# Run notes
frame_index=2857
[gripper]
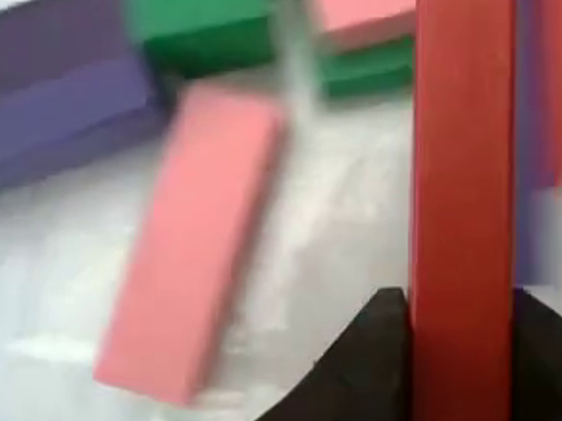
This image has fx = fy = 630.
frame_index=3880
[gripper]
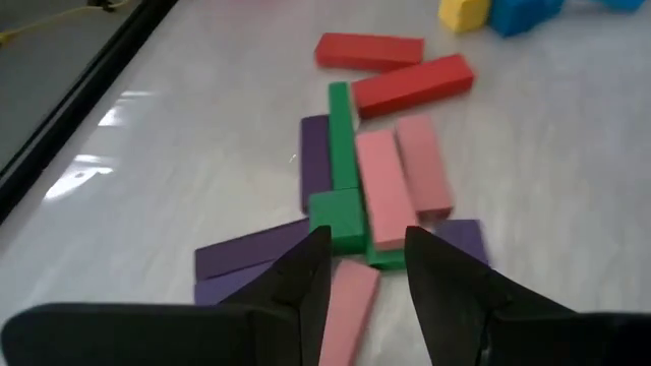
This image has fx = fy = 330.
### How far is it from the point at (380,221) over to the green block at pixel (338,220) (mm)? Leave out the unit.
24

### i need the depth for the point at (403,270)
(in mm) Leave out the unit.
194

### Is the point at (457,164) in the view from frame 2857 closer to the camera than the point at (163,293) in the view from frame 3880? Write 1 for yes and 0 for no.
1

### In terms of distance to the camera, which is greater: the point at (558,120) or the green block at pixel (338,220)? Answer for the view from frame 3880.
point at (558,120)

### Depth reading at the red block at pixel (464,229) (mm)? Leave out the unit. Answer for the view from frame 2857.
80

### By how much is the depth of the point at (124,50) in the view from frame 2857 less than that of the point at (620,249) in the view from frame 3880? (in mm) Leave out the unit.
39

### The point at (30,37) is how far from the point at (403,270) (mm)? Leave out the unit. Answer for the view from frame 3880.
3372

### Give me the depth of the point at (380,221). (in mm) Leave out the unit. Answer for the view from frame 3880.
181

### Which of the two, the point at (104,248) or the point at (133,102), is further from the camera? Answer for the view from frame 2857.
point at (104,248)

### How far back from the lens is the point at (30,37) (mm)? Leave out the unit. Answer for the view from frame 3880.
2419

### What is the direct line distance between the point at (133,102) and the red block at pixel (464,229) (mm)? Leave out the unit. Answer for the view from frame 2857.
86

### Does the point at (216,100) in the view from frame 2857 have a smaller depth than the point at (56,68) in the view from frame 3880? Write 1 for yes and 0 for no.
1

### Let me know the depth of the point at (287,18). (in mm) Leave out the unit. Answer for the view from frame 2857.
164

